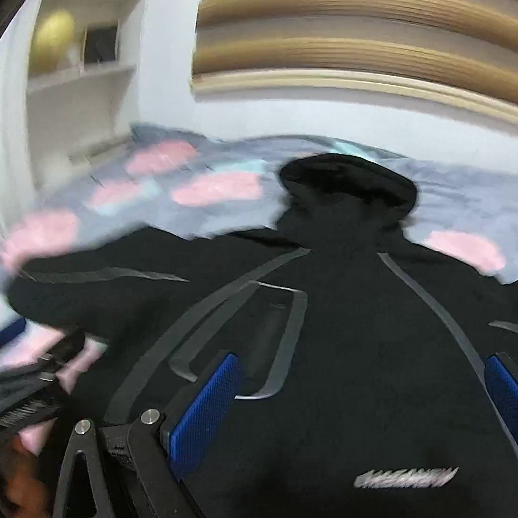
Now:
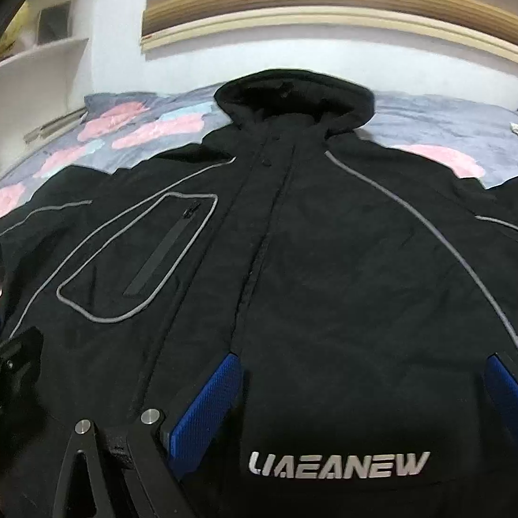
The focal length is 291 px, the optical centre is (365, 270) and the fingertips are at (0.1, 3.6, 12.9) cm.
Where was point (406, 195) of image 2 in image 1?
[441, 302]
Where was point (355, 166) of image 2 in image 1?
[402, 270]
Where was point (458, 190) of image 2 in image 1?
[479, 292]
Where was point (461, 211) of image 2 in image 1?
[479, 315]
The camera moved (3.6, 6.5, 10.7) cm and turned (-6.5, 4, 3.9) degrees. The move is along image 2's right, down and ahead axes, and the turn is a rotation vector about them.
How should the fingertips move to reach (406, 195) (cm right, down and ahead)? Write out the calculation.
Same point in image 1: (441, 302)
Lens distortion: small
Without the rotation = (441, 302) rotated by (6.5, -4, -3.9) degrees = (420, 264)
Shift in y = 264 − 195 = 69 px
Pixels from centre = 264 − 270 = -6 px
Depth = (focal length × move down − pixels from centre × move ahead) ÷ shift = (291 × 6.5 − (-6) × 10.7) ÷ 69 = (1891.5 − (-64.2)) ÷ 69 = 1955.7 ÷ 69 = 28.3 cm
Right of the camera ≈ 4.0 cm
Down from the camera ≈ -7.5 cm
Offset = (right, down, depth) − fingertips = (4.0, -7.5, 28.3) − (0.1, 3.6, 12.9) = (3.9, -11.1, 15.4) cm
Would the fingertips close on that exact spot? no
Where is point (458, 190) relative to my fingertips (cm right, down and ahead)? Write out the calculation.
Same point in image 1: (479, 292)
Lens distortion: too large to triangulate
Estimated depth ≈ 29.1 cm
Right of the camera ≈ 9.8 cm
Down from the camera ≈ -8.6 cm
Offset = (right, down, depth) − fingertips = (9.8, -8.6, 29.1) − (0.1, 3.6, 12.9) = (9.7, -12.2, 16.2) cm
Would the fingertips close on that exact spot? no
